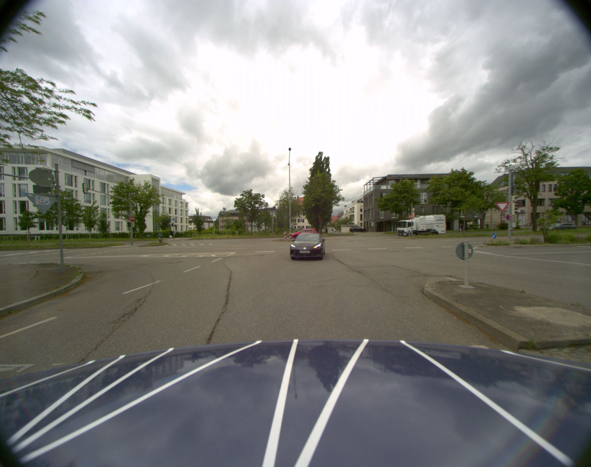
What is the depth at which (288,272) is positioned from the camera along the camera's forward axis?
28.4ft

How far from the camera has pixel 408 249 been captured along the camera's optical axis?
46.9ft

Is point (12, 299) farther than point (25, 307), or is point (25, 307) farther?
point (12, 299)

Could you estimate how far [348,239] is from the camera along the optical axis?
81.1 feet

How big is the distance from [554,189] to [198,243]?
69.3 m

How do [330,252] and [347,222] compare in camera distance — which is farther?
[347,222]

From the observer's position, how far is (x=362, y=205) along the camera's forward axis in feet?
221

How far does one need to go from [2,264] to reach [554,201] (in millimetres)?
75282

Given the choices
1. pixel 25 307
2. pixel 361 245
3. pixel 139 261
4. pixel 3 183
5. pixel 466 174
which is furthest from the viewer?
pixel 3 183

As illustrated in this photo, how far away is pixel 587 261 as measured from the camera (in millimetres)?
7813

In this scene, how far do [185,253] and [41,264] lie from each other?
25.9ft

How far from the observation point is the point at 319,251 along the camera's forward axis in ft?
38.7

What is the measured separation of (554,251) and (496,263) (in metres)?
6.09

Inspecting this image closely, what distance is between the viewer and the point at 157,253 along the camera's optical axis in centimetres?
1695

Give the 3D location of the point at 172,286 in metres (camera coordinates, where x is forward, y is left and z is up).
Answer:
(6.77, 4.04, -1.65)

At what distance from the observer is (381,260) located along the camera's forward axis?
9.60 metres

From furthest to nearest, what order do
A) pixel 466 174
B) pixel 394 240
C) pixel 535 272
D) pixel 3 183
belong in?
1. pixel 3 183
2. pixel 466 174
3. pixel 394 240
4. pixel 535 272

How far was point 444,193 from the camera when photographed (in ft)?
124

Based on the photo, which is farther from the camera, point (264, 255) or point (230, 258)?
point (264, 255)

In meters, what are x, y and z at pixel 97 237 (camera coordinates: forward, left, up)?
(42.05, 40.25, -0.33)

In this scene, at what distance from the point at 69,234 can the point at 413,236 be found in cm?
6211

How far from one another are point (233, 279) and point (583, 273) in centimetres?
1085

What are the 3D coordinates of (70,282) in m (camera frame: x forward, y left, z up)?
(6.94, 7.57, -1.56)
